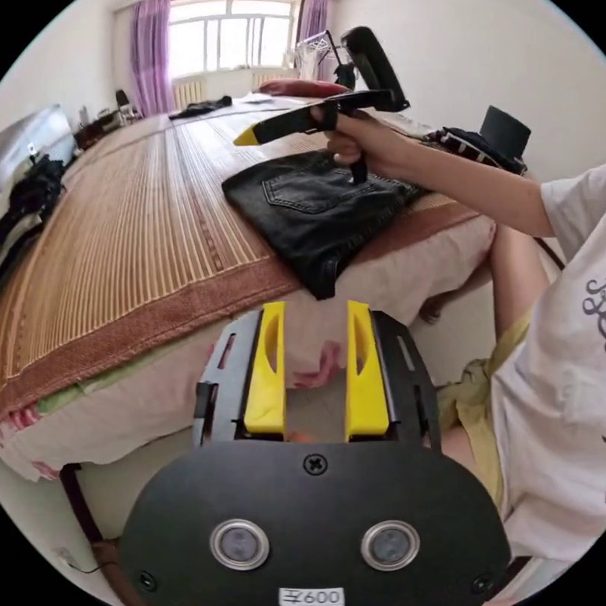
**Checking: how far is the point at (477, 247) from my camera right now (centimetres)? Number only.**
69.1

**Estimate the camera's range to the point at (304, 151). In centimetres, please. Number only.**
81.2

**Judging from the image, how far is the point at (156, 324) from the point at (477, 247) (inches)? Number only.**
43.5

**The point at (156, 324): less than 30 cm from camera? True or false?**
False.

